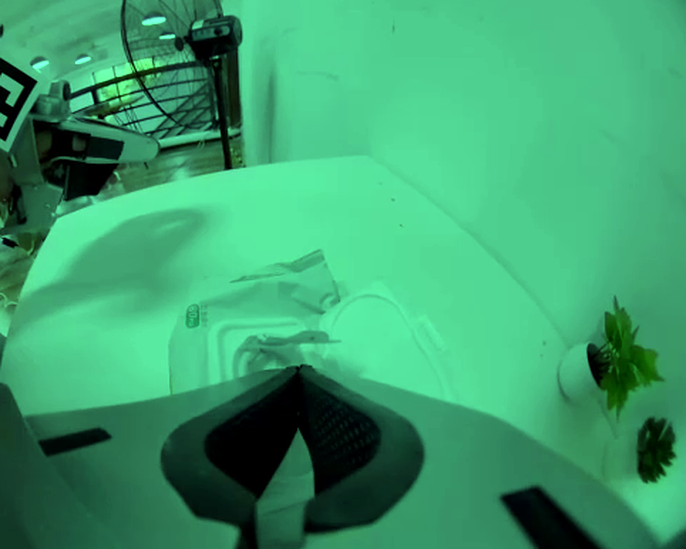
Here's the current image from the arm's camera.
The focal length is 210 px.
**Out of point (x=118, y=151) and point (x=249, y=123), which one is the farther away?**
point (x=249, y=123)

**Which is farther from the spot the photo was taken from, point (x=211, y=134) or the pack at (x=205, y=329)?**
point (x=211, y=134)

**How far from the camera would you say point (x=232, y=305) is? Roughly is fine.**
12 centimeters

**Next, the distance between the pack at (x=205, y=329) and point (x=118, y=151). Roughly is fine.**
19 centimeters

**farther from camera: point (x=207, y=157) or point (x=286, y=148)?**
point (x=207, y=157)

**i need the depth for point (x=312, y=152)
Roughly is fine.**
60 centimeters

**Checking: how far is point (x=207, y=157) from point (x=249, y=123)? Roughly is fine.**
99 centimeters

